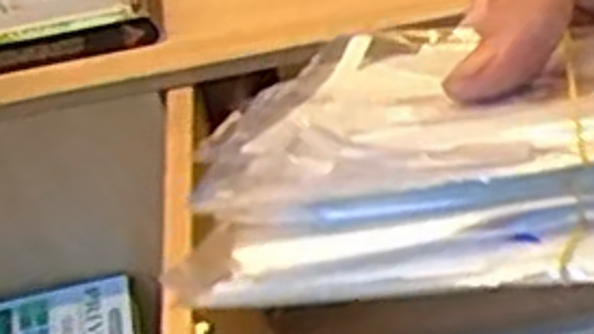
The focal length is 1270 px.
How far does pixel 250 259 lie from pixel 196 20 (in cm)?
59.1

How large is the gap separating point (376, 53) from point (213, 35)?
49.4 centimetres

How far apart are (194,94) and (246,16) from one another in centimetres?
6.6

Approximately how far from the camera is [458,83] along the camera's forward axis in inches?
12.56

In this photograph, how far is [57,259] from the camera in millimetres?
1020

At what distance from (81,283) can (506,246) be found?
0.795m

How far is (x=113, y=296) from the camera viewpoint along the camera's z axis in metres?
1.028

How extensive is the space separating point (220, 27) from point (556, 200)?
61.0cm

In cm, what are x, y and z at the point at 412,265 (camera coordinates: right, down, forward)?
(2.6, 2.2, 27.8)

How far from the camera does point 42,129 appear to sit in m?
0.923

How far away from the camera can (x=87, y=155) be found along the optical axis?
0.956 metres

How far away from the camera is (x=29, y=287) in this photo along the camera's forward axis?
103.2 centimetres

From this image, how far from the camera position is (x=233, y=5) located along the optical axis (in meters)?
0.875

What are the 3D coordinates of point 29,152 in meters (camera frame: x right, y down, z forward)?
(-0.192, -0.010, 0.935)

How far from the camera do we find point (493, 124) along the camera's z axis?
0.302 metres

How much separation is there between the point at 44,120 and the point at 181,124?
126 mm

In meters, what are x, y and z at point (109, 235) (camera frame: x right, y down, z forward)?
(-0.147, 0.054, 1.019)

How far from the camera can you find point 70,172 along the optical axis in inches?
37.89
